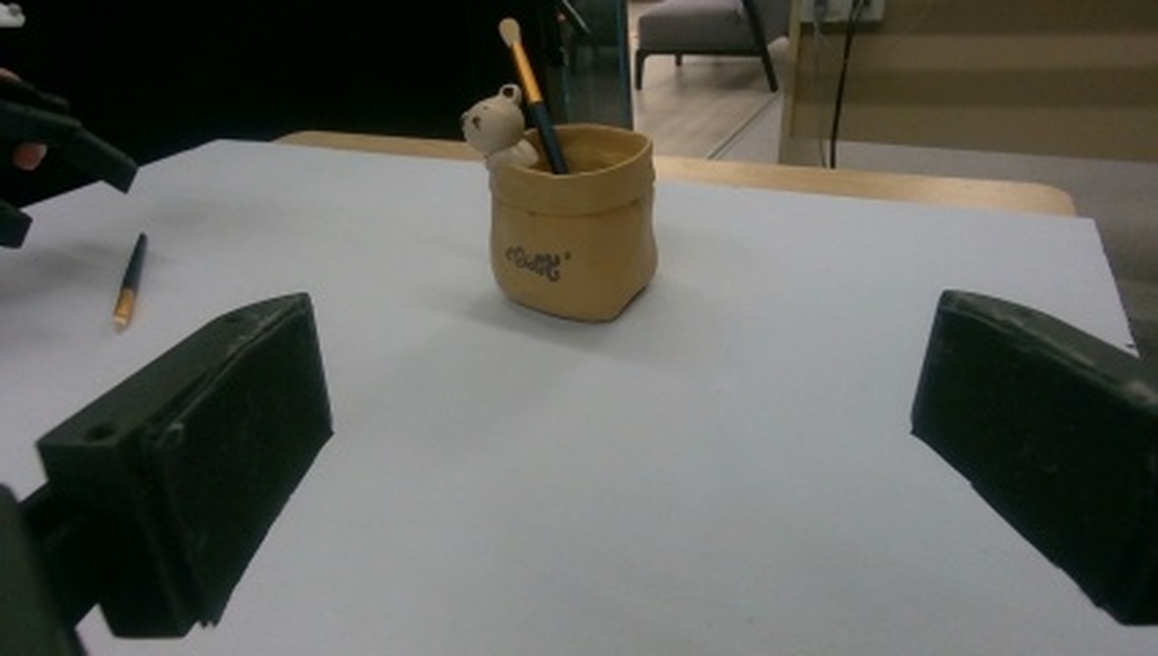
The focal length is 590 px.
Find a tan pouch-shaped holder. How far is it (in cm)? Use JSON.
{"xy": [572, 239], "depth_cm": 26.7}
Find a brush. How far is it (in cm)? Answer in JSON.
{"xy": [517, 47], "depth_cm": 30.5}
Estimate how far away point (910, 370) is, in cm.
23.6
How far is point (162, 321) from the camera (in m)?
0.346
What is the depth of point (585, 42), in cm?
182.3
